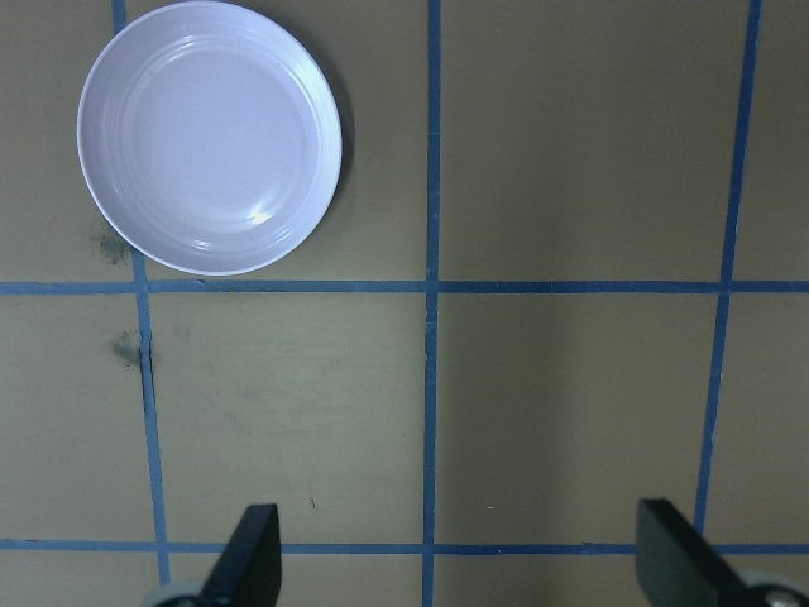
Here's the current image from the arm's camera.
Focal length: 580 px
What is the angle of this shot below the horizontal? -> Around 79 degrees.
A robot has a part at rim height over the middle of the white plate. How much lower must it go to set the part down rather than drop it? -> Around 0.022 metres.
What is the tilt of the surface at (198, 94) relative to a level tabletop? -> Around 3 degrees.
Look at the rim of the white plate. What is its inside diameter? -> Around 0.184 metres.
